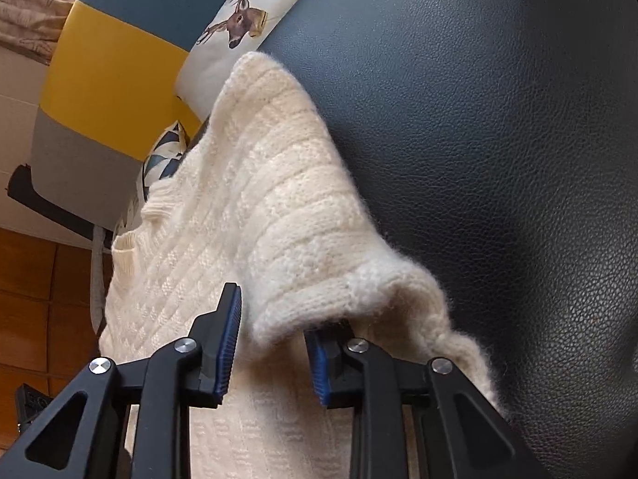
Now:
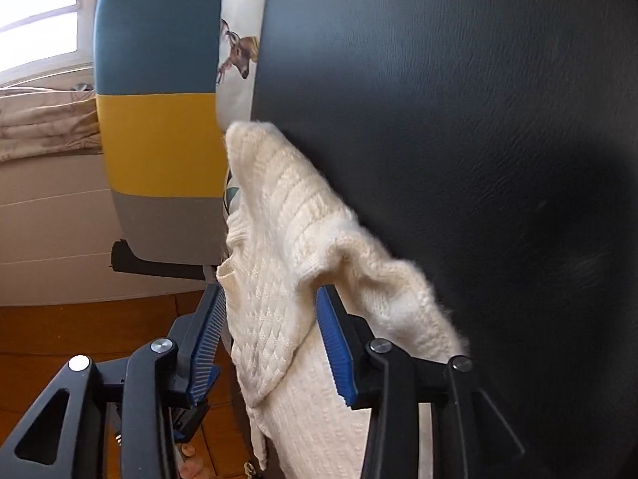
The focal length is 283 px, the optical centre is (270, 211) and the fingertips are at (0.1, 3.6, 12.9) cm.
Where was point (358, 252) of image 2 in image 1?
[430, 304]
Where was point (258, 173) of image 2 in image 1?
[263, 121]
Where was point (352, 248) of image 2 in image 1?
[425, 298]
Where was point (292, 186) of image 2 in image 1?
[317, 163]
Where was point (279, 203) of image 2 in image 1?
[281, 175]
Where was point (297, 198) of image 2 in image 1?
[322, 182]
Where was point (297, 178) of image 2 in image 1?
[328, 158]
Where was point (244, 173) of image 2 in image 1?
[235, 114]
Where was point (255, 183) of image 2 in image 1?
[246, 133]
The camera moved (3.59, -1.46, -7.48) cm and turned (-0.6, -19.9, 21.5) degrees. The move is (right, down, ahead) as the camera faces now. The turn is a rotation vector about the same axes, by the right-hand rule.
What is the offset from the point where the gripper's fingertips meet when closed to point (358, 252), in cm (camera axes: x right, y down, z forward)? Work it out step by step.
Same point in image 1: (430, 304)
Lens distortion: large, but it has little effect on this depth
Corrected for the turn = (430, 304) rotated by (0.6, 19.9, -21.5) degrees = (633, 223)
Parallax in x = 633 - 358 = 275 px
Pixels from centre = 633 - 270 = 363 px
Depth = (focal length * move right - pixels from centre * move ahead) / parallax = (283 * 3.59 - 363 * (-7.48)) / 275 = (1015.97 - (-2715.24)) / 275 = 3731.21 / 275 = 13.6 cm
Right of the camera ~ 4.4 cm
Down from the camera ~ 2.1 cm
Offset = (right, down, depth) - fingertips = (4.4, 2.1, 13.6) - (0.1, 3.6, 12.9) = (4.3, -1.5, 0.7) cm
Between the fingers? maybe
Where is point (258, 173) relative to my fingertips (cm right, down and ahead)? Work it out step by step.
Same point in image 1: (263, 121)
Lens distortion: small
Corrected for the turn = (263, 121) rotated by (0.6, 19.9, -21.5) degrees = (327, 105)
Parallax in x = 327 - 258 = 69 px
Pixels from centre = 327 - 270 = 57 px
Depth = (focal length * move right - pixels from centre * move ahead) / parallax = (283 * 3.59 - 57 * (-7.48)) / 69 = (1015.97 - (-426.36)) / 69 = 1442.33 / 69 = 20.9 cm
Right of the camera = (x - centre x) * depth / focal length = (258 - 270) * 20.9 / 283 = -0.9 cm
Down from the camera = (y - centre y) * depth / focal length = (173 - 211) * 20.9 / 283 = -2.8 cm
Offset = (right, down, depth) - fingertips = (-0.9, -2.8, 20.9) - (0.1, 3.6, 12.9) = (-1.0, -6.4, 8.0) cm
Between the fingers? no
